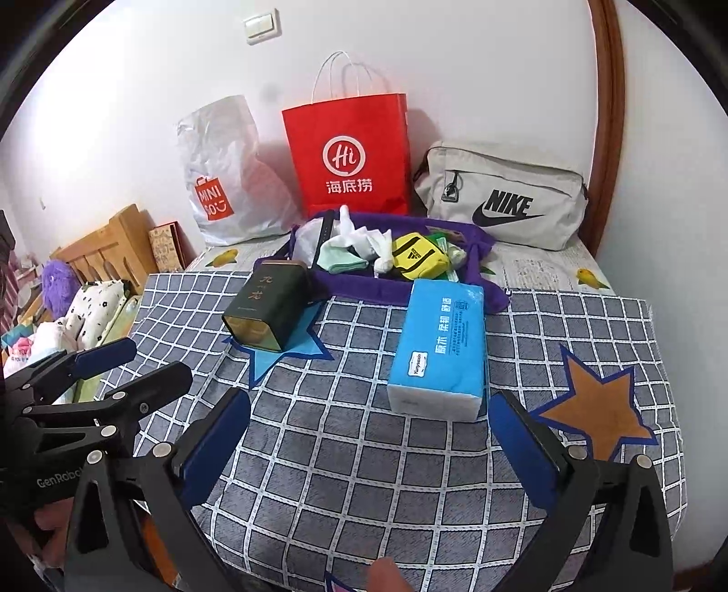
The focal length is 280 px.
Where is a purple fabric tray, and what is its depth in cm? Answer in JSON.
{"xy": [364, 285], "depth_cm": 38.8}
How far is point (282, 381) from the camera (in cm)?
31.7
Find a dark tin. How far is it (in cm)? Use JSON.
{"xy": [265, 310], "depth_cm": 32.3}
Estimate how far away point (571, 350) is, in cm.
29.9
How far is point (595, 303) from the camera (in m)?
0.330
